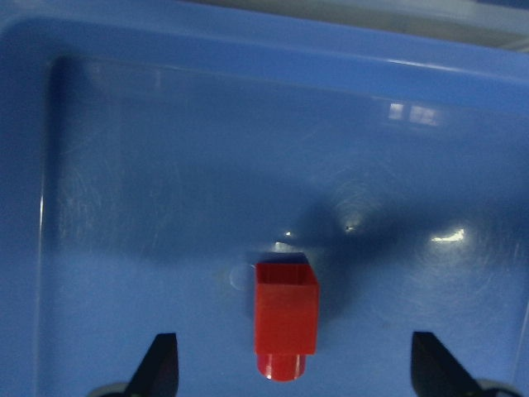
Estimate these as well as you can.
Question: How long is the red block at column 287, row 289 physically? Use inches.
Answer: 2.4 inches

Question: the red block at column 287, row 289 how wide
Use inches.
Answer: 1.2 inches

